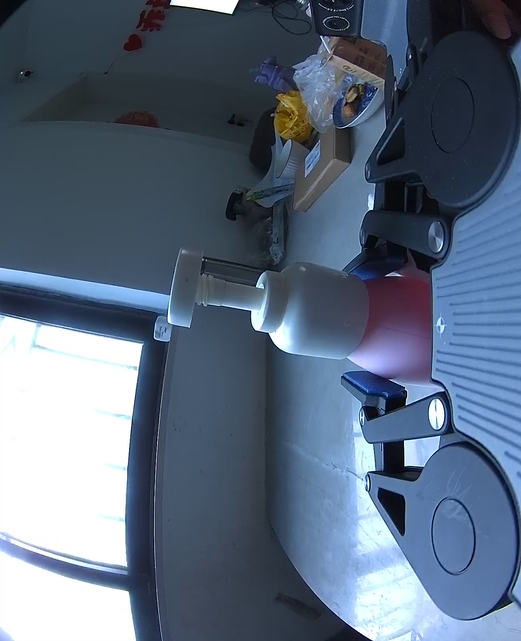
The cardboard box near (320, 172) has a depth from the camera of 56.3 centimeters.
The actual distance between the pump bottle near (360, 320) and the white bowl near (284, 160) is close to 75.1 centimeters.
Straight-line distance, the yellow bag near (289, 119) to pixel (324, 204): 27.2 centimeters.
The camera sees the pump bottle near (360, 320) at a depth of 11.2 centimeters.
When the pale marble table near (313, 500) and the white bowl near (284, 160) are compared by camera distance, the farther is the white bowl.
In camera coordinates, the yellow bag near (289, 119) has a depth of 67.8 centimeters.
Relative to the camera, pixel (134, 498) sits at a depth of 63.1 centimeters.
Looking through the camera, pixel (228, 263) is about 79.6 centimeters away.
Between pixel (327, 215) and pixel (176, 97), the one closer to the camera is pixel (327, 215).
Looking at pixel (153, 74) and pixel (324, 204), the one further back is pixel (153, 74).
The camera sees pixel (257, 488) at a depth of 65.7 centimeters.
